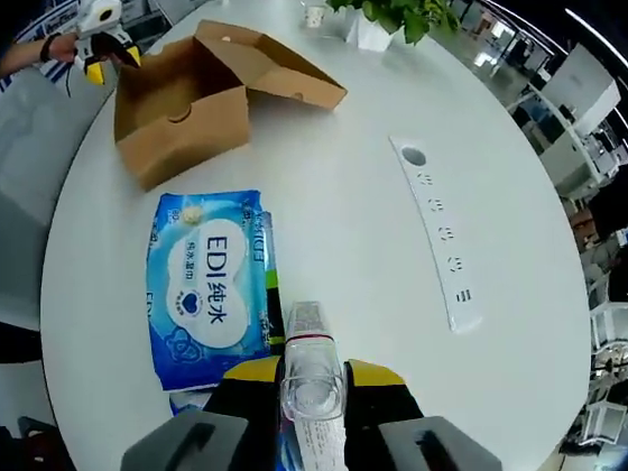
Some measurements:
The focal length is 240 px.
camera-nearest of the spot at (324,269) and the spot at (362,134): The spot at (324,269).
farther item, the spot at (286,262) vs the spot at (331,65): The spot at (331,65).
the spot at (460,408) ↔ the spot at (286,262) distance: 279 mm.
closest between the spot at (460,408) and the spot at (325,381): The spot at (325,381).
estimated 3D distance, the spot at (324,269) to the spot at (464,88): 734 mm.
3D distance between the spot at (325,381) and the spot at (362,134): 329 mm.
measured depth of the spot at (464,88): 519 mm.
